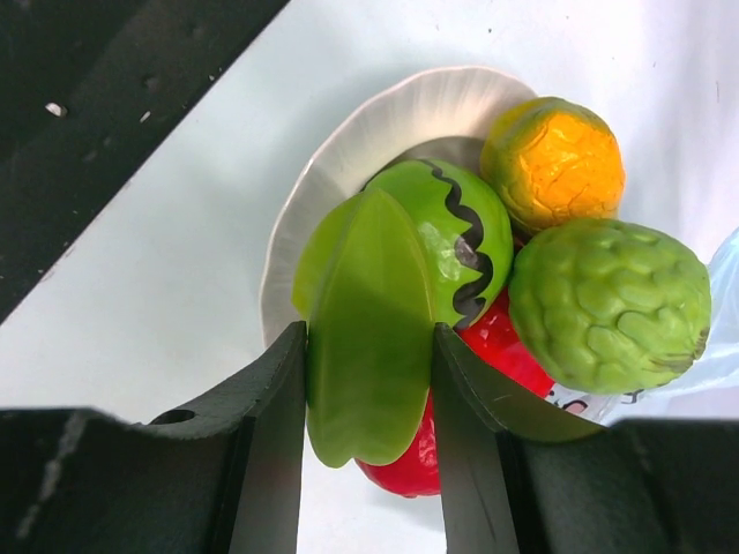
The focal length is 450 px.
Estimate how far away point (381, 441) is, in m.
0.147
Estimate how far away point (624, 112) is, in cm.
34.3
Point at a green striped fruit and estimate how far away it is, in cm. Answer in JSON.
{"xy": [462, 231], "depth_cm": 17.7}
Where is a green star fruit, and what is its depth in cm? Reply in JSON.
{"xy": [370, 290], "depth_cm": 13.1}
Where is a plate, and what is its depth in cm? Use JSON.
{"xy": [359, 139], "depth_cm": 18.5}
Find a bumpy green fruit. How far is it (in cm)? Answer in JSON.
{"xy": [606, 300], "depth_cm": 16.0}
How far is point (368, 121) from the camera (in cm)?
18.4
